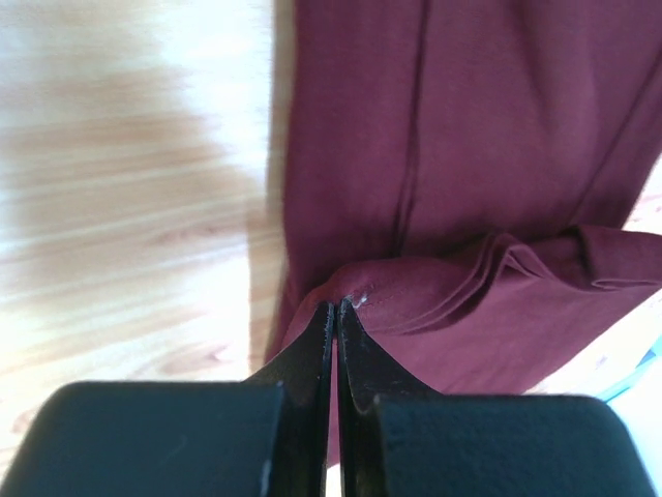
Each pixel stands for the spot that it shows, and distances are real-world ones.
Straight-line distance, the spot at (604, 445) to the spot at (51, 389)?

18.4 cm

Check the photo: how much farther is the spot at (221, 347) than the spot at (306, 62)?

5.5 cm

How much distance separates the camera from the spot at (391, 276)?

17.6 cm

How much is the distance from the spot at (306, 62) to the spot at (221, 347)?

12.5 cm

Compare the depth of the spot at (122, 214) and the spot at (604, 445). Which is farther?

the spot at (122, 214)

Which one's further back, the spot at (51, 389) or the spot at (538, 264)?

the spot at (538, 264)

